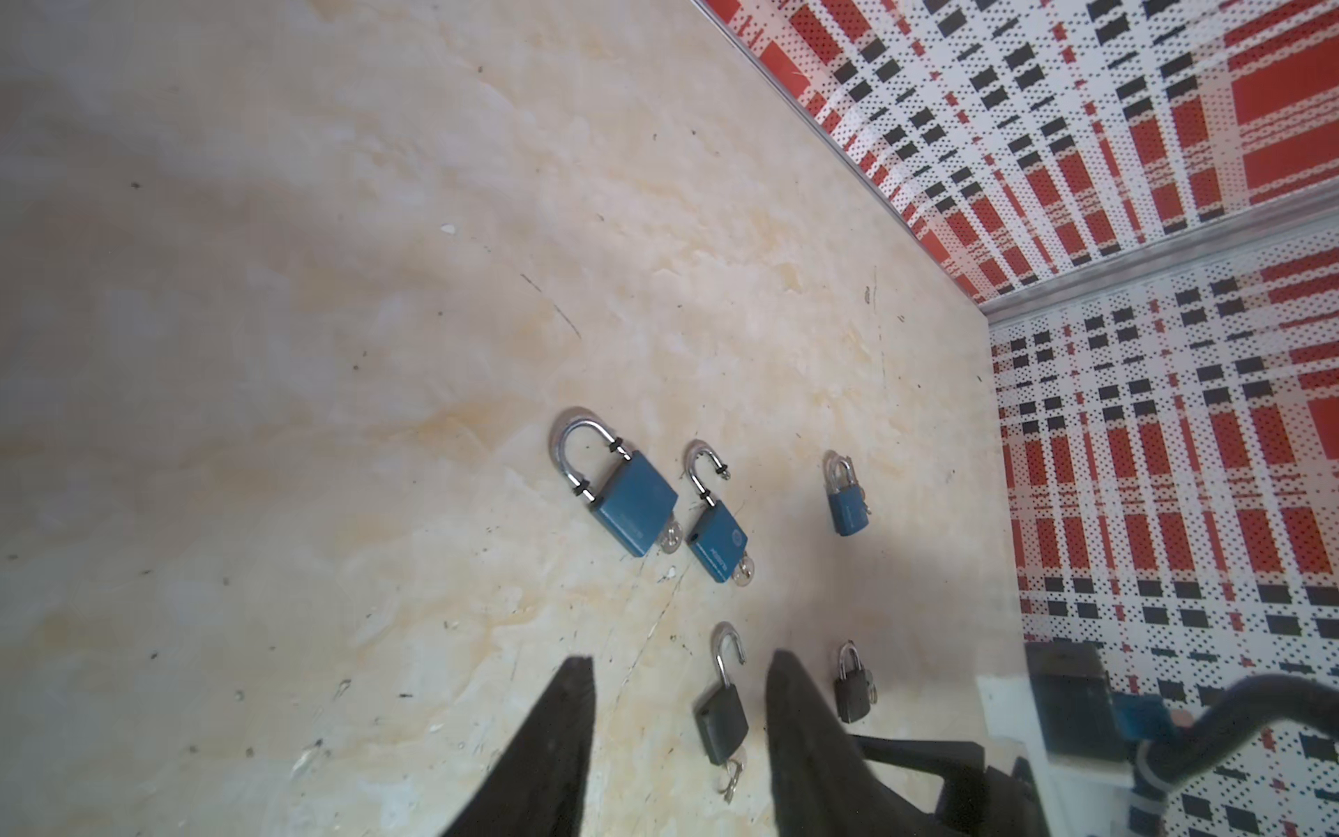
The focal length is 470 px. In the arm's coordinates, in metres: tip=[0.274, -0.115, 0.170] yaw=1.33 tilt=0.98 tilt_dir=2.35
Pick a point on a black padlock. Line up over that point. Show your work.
Black padlock: pixel (720, 717)
Spot straight below the gripper: (455, 630)
Gap right in the picture ≈ 0.155 m
Gap up in the picture ≈ -0.053 m
Picture right, in the arm's axes = (cos(yaw), sin(yaw)) = (cos(1.33), sin(1.33)) = (0.238, 0.971)
Picture up, in the arm's axes = (-sin(yaw), cos(yaw)) = (-0.971, 0.238)
Move = gap right * picture right + gap up * picture up = 0.155 * (0.238, 0.971) + (-0.053) * (-0.971, 0.238) = (0.088, 0.138) m
Goal = tip + move = (0.274, -0.115) + (0.088, 0.138) = (0.362, 0.023) m
Distance to move = sqrt(0.088^2 + 0.138^2) = 0.164 m
Lined up to begin with (within 0.02 m)? 0.164 >= 0.02, so no
